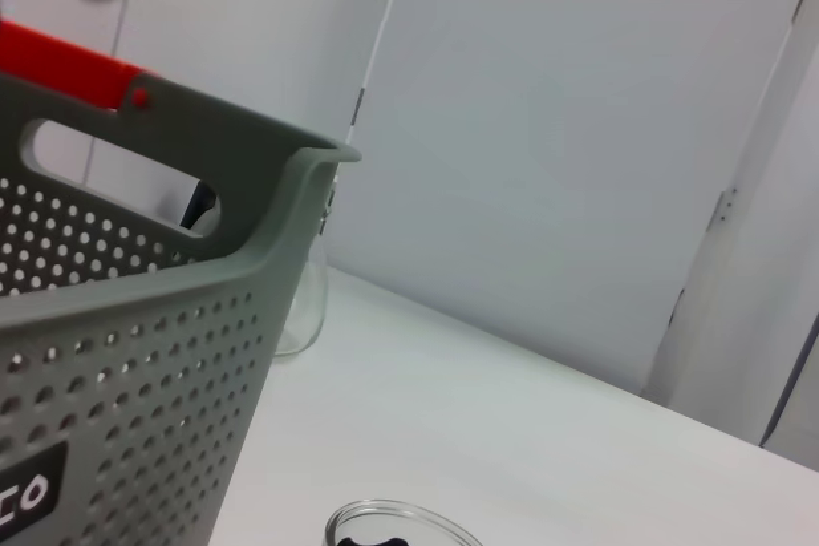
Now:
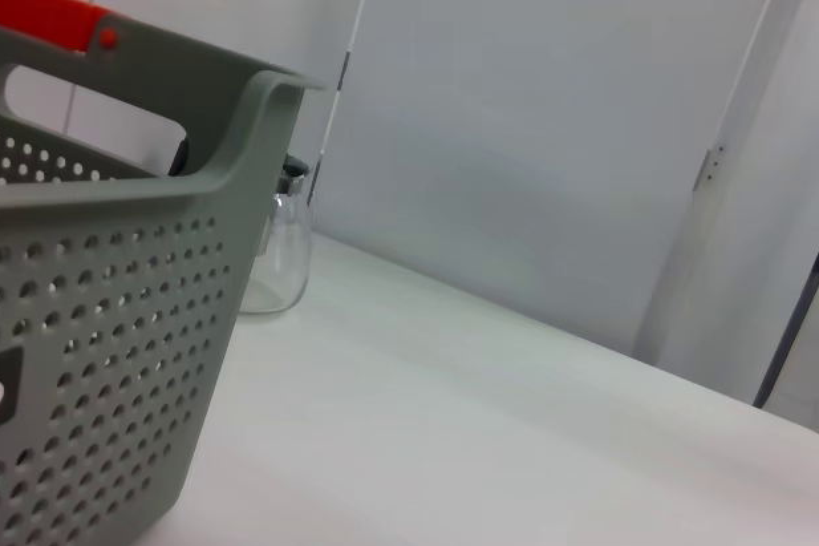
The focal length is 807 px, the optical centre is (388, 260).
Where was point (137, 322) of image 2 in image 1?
[175, 401]
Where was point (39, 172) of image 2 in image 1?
[67, 226]
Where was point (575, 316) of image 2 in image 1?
[587, 355]
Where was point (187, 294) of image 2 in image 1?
[222, 368]
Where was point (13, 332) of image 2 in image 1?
[60, 427]
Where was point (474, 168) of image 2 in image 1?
[487, 205]
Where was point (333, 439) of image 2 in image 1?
[352, 493]
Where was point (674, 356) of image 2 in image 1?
[687, 397]
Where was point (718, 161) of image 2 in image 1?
[732, 202]
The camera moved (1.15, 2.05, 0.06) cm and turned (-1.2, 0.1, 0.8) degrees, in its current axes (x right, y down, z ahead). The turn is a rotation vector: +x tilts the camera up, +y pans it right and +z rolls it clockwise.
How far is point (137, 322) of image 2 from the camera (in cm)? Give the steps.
Match in image 1: (175, 401)
Lens distortion: small
With the camera's turn undone = (175, 401) rotated by (1.2, -0.1, -0.8) degrees = (176, 387)
Parallax in y = 387 - 322 = 65 px
Pixels from centre = 387 - 260 = 127 px
Depth = (focal length * move down - pixels from centre * move ahead) / parallax = (807 * 2.05 - 127 * 0.06) / 65 = (1654.35 - 7.62) / 65 = 1646.73 / 65 = 25.3 cm
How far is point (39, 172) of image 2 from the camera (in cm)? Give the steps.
Match in image 1: (67, 226)
Lens distortion: small
With the camera's turn undone = (67, 226) rotated by (1.2, -0.1, -0.8) degrees = (64, 214)
Parallax in y = 214 - 172 = 42 px
Pixels from centre = 214 - 260 = -46 px
Depth = (focal length * move down - pixels from centre * move ahead) / parallax = (807 * 2.05 - (-46) * 0.06) / 42 = (1654.35 - (-2.76)) / 42 = 1657.11 / 42 = 39.5 cm
